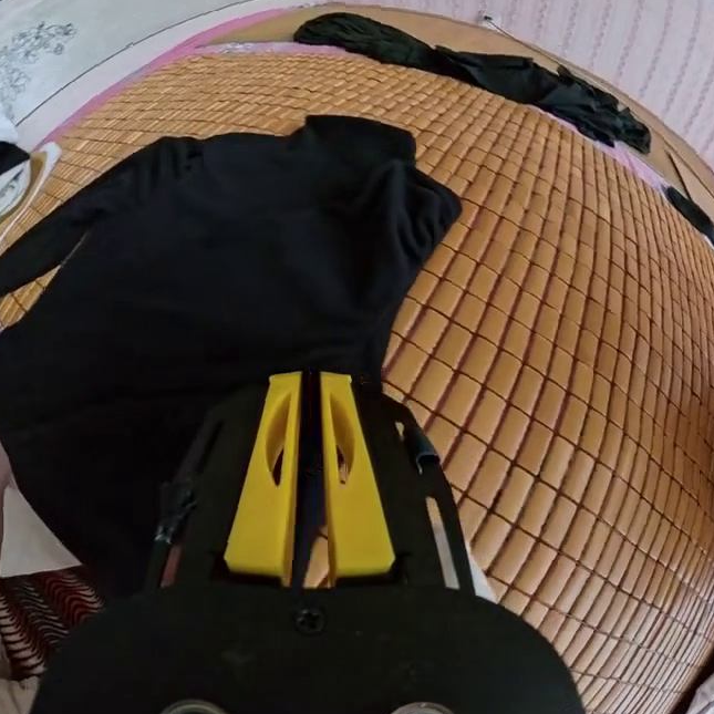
(1) Camera-to-point [494, 573] range? Answer in meters. No need to be exact.
Solution: Roughly 0.19 meters from the viewpoint.
(2) Kindly provide the distance between point [43, 366] and point [560, 492]. Answer in meters. No need to be exact.
Solution: Around 0.53 meters.
(3) dist point [254, 348] to point [494, 573]? Answer in meters. No need to be exact.
Solution: ~0.27 meters
(4) Depth comparison between point [59, 276] and point [521, 496]: which is farther?
Solution: Point [59, 276] is further.
(5) Find the distance between point [525, 577] and the camera. Answer in meters. No need to be exact.
Solution: Approximately 0.19 meters.
(6) camera to point [43, 366] distance pls
Answer in meters. No need to be exact.
Solution: Around 0.22 meters.
(7) Could you estimate how far point [560, 492] is from the camera? Answer in meters. No need to be exact.
Solution: 0.22 meters, roughly.
